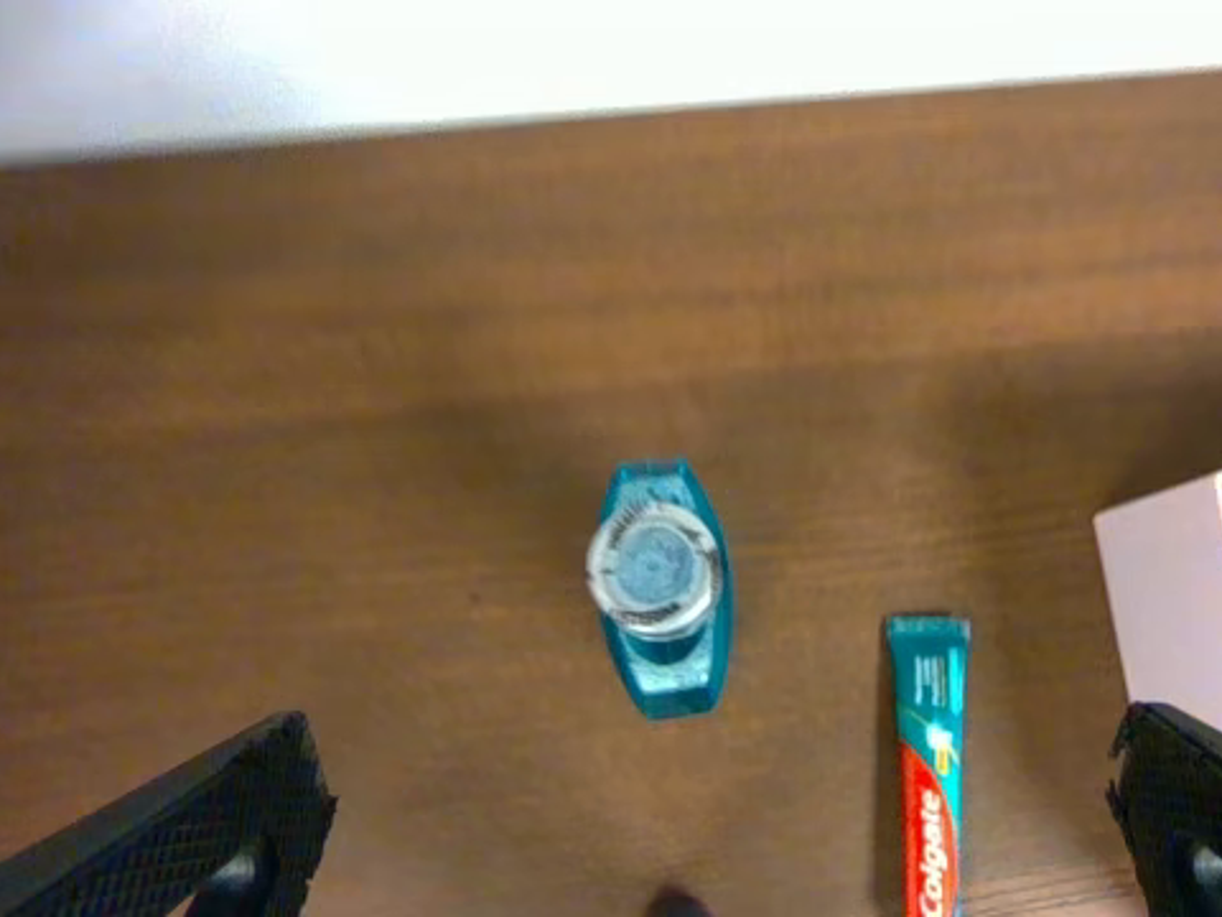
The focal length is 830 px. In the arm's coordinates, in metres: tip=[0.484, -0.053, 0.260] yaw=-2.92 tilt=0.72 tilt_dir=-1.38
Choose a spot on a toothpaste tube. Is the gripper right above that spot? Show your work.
Toothpaste tube: pixel (927, 638)
Spot straight below the gripper: (709, 699)
Gap right in the picture ≈ 0.093 m
Gap up in the picture ≈ 0.027 m
Picture right, in the arm's axes = (cos(yaw), sin(yaw)) = (cos(-2.92), sin(-2.92)) = (-0.976, -0.220)
Picture up, in the arm's axes = (-sin(yaw), cos(yaw)) = (0.220, -0.976)
Move = gap right · picture right + gap up · picture up = 0.093 · (-0.976, -0.220) + 0.027 · (0.220, -0.976) = (-0.085, -0.047) m
New position = tip + move = (0.484, -0.053) + (-0.085, -0.047) = (0.399, -0.100) m
Distance to move = √((-0.085)² + (-0.047)²) = 0.097 m
Lined up (within 0.02 m)? 0.097 ≥ 0.02, so no
